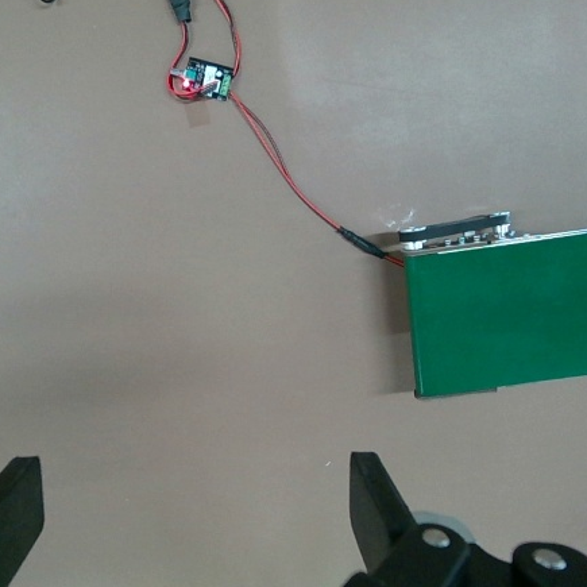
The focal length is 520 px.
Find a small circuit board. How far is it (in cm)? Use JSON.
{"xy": [205, 74], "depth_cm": 55.0}
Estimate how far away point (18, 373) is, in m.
0.619
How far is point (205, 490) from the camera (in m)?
0.639
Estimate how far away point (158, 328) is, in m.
0.607
